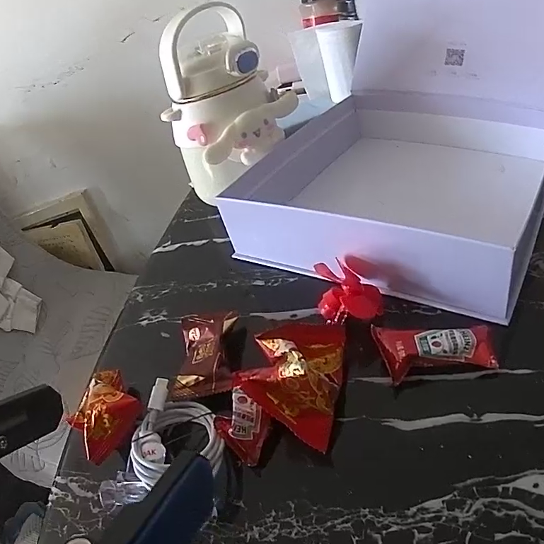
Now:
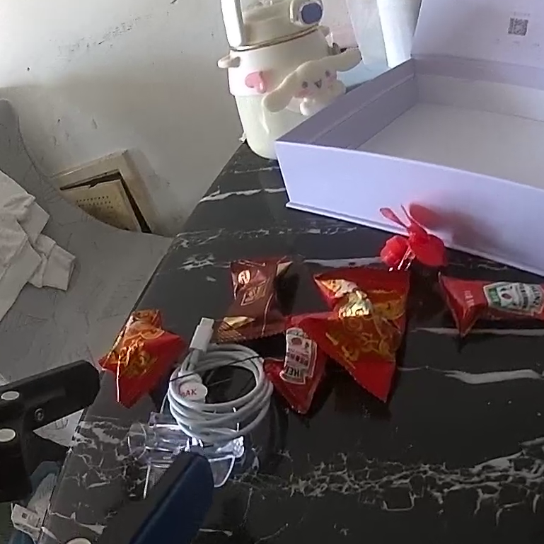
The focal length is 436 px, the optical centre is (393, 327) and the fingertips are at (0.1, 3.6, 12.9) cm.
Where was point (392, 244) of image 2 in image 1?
[329, 297]
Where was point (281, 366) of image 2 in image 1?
[229, 423]
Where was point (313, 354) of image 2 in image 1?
[257, 412]
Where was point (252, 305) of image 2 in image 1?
[203, 363]
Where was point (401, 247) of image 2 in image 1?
[336, 301]
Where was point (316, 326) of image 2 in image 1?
[257, 387]
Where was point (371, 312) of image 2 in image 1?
[306, 371]
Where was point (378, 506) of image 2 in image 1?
out of view
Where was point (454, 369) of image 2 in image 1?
[389, 417]
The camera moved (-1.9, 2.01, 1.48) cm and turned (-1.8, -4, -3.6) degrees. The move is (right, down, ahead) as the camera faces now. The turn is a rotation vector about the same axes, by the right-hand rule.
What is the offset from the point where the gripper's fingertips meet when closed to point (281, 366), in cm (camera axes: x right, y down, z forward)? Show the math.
Match in image 1: (229, 423)
Lens distortion: too large to triangulate
Estimated depth ≈ 20.8 cm
Right of the camera ≈ -5.5 cm
Down from the camera ≈ 1.9 cm
From the fingertips = (right, down, depth) - fingertips = (-5.5, 1.9, 20.8) - (0.1, 3.6, 12.9) = (-5.6, -1.7, 7.9) cm
Between the fingers? no
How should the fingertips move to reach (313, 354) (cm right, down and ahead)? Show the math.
Match in image 1: (257, 412)
Lens distortion: too large to triangulate
Estimated depth ≈ 21.0 cm
Right of the camera = (x - centre x) × depth / focal length = (313 - 393) × 21.0 / 436 = -3.9 cm
Down from the camera = (y - centre y) × depth / focal length = (354 - 327) × 21.0 / 436 = 1.3 cm
From the fingertips = (right, down, depth) - fingertips = (-3.9, 1.3, 21.0) - (0.1, 3.6, 12.9) = (-4.0, -2.3, 8.1) cm
Between the fingers? no
